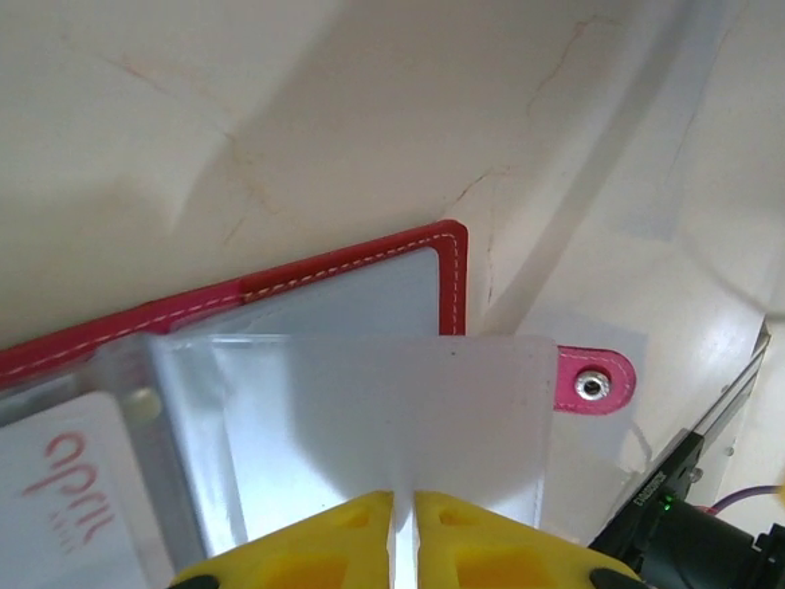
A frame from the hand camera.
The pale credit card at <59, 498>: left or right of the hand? left
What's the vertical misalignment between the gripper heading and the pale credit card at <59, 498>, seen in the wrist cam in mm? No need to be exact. up: 16 mm
